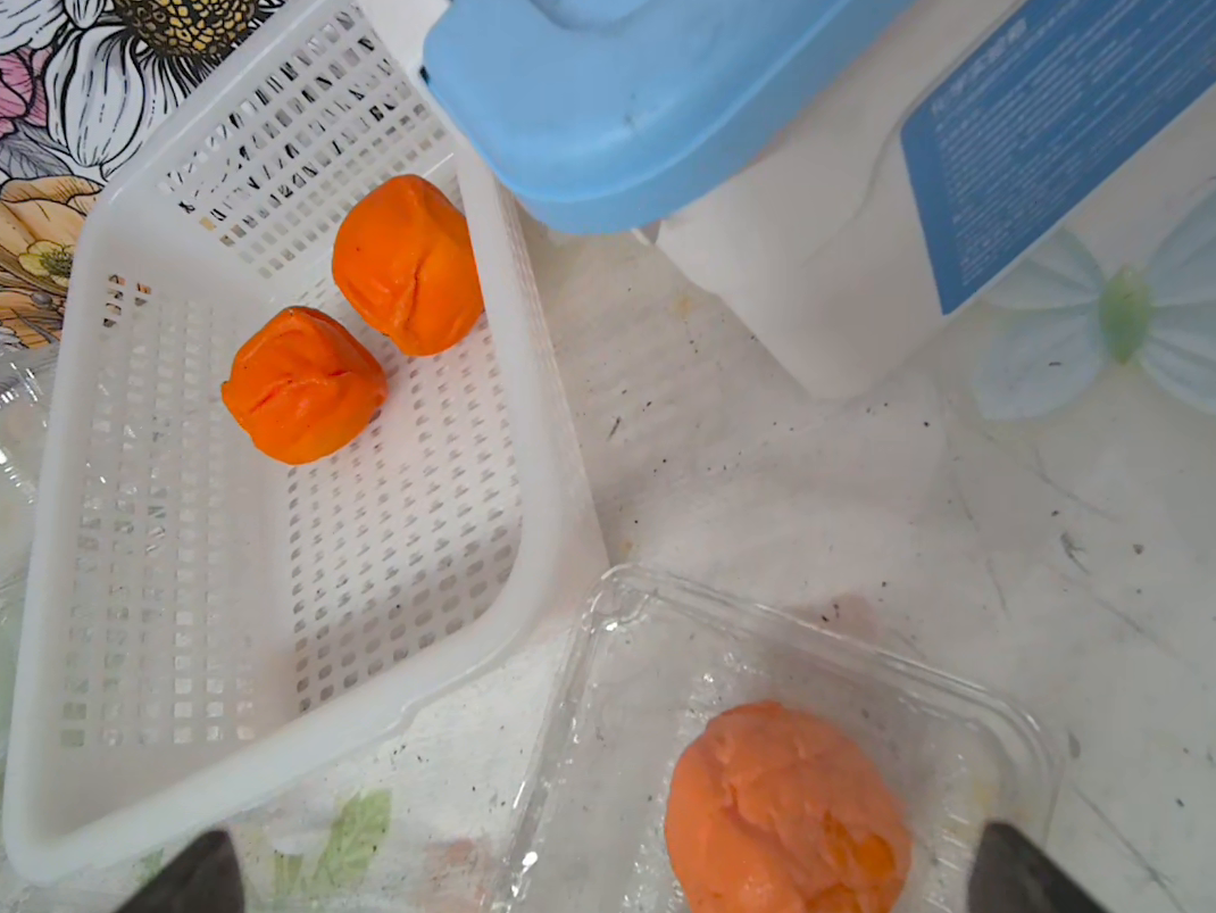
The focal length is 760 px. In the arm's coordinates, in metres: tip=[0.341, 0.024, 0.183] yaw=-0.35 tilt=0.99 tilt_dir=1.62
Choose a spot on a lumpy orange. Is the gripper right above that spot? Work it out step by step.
Lumpy orange: at (790, 841)
Spot straight below the gripper: (865, 820)
Gap right in the picture ≈ -0.016 m
Gap up in the picture ≈ -0.005 m
Picture right, in the arm's axes = (cos(yaw), sin(yaw)) = (cos(-0.35), sin(-0.35)) = (0.939, -0.343)
Picture up, in the arm's axes = (-sin(yaw), cos(yaw)) = (0.343, 0.939)
Move = gap right × picture right + gap up × picture up = -0.016 × (0.939, -0.343) + (-0.005) × (0.343, 0.939) = (-0.017, 0.001) m
Goal = tip + move = (0.341, 0.024) + (-0.017, 0.001) = (0.324, 0.025) m
Distance to move = √((-0.017)² + 0.001²) = 0.017 m
Lined up (within 0.02 m)? 0.017 < 0.02, so yes
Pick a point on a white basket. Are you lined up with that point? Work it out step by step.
White basket: at (259, 600)
Spot straight below the gripper: (865, 820)
Gap right in the picture ≈ -0.301 m
Gap up in the picture ≈ 0.087 m
Picture right, in the arm's axes = (cos(yaw), sin(yaw)) = (cos(-0.35), sin(-0.35)) = (0.939, -0.343)
Picture up, in the arm's axes = (-sin(yaw), cos(yaw)) = (0.343, 0.939)
Move = gap right × picture right + gap up × picture up = -0.301 × (0.939, -0.343) + 0.087 × (0.343, 0.939) = (-0.253, 0.185) m
Goal = tip + move = (0.341, 0.024) + (-0.253, 0.185) = (0.088, 0.209) m
Distance to move = √((-0.253)² + 0.185²) = 0.313 m
Lined up (within 0.02 m)? 0.313 ≥ 0.02, so no
